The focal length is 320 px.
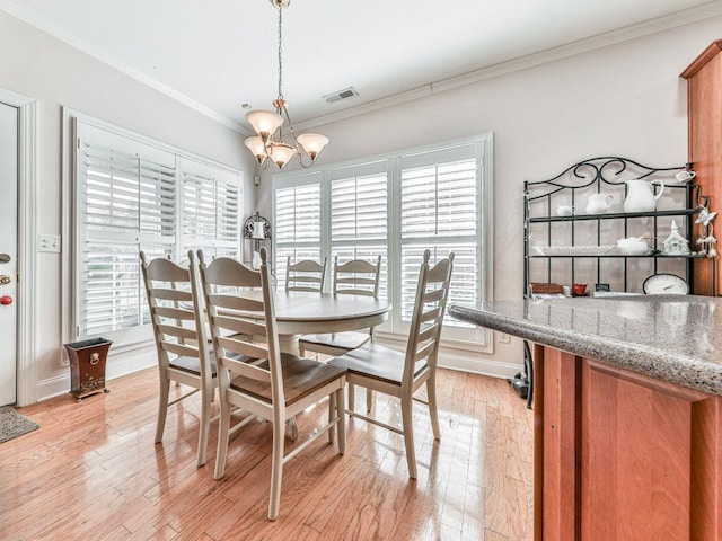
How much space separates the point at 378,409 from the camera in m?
2.27

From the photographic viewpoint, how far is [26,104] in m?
2.30

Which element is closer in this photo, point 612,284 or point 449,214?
point 612,284

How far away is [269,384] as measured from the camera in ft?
4.92

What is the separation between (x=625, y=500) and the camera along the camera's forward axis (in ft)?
1.65

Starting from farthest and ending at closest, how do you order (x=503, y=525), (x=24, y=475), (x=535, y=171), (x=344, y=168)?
(x=344, y=168) → (x=535, y=171) → (x=24, y=475) → (x=503, y=525)

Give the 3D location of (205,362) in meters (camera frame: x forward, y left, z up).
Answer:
(1.59, 0.77, -0.46)

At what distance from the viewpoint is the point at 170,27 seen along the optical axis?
2.38 meters

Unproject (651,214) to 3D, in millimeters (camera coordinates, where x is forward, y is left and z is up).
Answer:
(2221, -2019, 388)

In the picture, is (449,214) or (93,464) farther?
(449,214)

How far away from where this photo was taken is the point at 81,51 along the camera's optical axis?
2.58 meters

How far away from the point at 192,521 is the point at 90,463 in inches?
31.8

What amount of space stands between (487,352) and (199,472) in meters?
2.40

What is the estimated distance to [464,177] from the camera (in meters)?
2.99

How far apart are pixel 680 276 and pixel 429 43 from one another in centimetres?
257

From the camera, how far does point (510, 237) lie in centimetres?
285

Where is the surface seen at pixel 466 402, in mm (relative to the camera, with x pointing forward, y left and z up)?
(2402, -793, -997)

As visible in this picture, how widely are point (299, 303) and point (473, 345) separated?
178cm

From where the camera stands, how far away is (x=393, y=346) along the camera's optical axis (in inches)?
134

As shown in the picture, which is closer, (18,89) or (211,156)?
(18,89)

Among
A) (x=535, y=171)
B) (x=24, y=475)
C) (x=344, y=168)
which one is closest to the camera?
(x=24, y=475)

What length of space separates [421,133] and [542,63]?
1128mm

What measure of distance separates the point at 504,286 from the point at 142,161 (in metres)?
3.55
